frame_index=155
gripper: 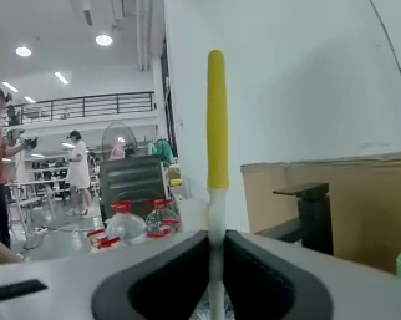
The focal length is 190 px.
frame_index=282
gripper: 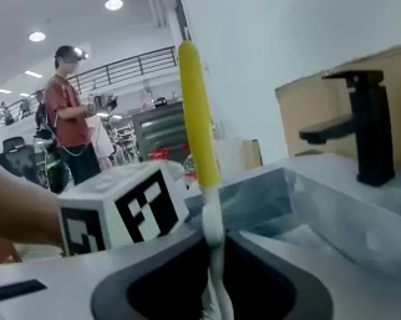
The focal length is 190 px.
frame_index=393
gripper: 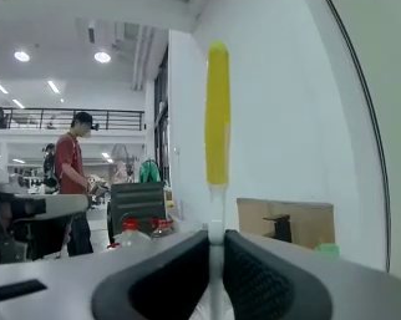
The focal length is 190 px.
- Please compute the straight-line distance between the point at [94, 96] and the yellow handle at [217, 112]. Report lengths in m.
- 7.17 m or so.
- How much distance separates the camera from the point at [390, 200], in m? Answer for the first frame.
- Close to 0.21 m.
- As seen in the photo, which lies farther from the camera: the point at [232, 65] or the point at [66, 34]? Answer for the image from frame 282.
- The point at [66, 34] is deeper.
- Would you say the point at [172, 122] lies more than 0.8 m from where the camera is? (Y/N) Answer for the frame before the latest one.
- Y
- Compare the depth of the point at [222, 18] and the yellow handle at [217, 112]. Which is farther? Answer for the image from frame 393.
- The more distant is the point at [222, 18].
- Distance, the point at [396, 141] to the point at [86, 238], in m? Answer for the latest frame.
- The distance is about 2.15 m.
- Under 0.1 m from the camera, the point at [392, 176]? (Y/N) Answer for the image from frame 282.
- N
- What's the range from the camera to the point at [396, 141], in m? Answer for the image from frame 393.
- Around 0.45 m.
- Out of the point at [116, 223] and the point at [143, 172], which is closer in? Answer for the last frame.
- The point at [116, 223] is closer to the camera.
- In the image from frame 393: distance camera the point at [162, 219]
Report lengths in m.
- About 1.70 m from the camera.
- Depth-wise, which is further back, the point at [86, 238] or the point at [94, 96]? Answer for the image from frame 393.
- That would be the point at [94, 96].
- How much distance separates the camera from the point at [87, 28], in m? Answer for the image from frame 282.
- 4.80 m.
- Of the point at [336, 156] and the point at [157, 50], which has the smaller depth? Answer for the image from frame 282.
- It's the point at [336, 156].
